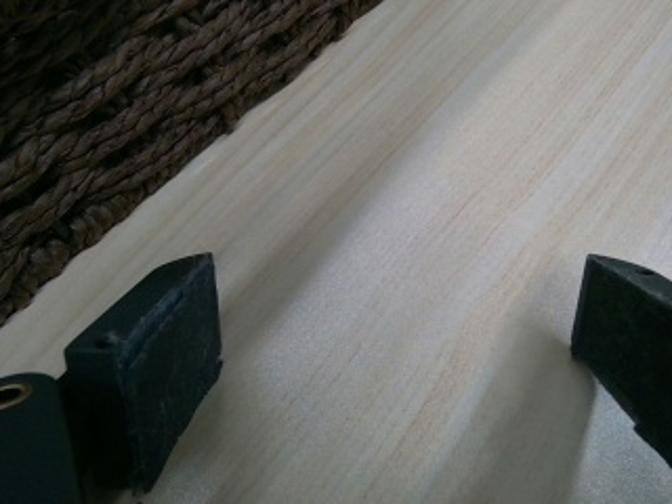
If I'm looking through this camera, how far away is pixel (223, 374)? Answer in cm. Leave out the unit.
10.2

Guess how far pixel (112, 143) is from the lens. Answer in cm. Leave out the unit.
10.5

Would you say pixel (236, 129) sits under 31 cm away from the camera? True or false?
True

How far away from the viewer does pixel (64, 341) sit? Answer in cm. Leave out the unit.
10.6

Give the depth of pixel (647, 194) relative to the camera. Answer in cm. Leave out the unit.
12.0

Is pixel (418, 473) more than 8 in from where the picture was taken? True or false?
False

